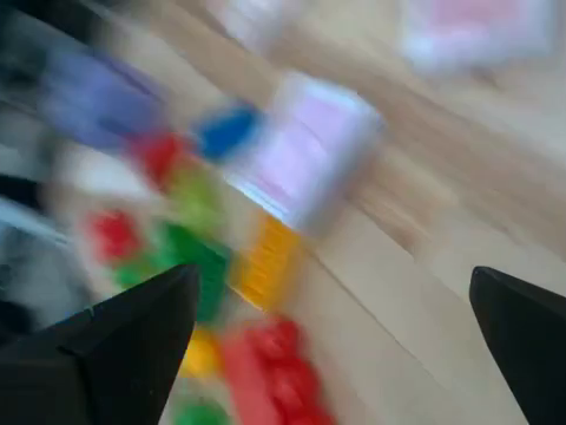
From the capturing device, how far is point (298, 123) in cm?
26.9

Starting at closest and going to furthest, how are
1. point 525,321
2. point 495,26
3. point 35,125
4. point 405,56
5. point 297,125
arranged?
point 525,321, point 495,26, point 405,56, point 297,125, point 35,125

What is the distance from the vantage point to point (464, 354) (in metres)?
0.194

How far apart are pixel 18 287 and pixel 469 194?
783 millimetres

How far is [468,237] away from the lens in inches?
7.88

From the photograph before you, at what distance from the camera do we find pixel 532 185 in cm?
18.3

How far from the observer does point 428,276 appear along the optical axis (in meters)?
0.212

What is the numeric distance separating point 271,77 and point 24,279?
64.1 cm

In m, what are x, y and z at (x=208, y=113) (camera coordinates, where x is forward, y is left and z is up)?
(0.379, 0.073, 0.097)

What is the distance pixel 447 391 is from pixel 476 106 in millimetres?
154

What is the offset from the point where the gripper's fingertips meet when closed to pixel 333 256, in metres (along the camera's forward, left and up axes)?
(0.148, -0.019, -0.011)

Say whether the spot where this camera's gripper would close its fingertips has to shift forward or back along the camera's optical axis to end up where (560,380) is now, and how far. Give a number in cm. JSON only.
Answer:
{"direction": "back", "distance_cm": 3.6}

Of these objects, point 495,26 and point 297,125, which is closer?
point 495,26

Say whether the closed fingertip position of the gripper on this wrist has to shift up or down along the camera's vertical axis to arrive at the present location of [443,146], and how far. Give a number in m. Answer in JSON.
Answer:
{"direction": "up", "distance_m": 0.056}

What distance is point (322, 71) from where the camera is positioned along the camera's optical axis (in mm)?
287

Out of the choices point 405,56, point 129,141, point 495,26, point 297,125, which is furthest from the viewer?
point 129,141

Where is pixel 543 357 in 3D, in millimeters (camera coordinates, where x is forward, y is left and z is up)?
(77, -54, -30)

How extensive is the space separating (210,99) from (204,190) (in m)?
0.097

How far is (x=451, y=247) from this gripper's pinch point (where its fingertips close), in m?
0.124

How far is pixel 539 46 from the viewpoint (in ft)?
0.591

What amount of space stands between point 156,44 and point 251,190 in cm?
29.2

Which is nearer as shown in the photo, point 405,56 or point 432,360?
point 432,360

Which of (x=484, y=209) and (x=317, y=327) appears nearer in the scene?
(x=484, y=209)

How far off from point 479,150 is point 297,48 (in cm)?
17.2

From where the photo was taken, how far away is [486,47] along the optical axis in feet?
0.623

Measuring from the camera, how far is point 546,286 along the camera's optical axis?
0.570ft

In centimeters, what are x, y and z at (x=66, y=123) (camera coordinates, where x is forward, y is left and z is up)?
(40.7, 22.5, 9.3)
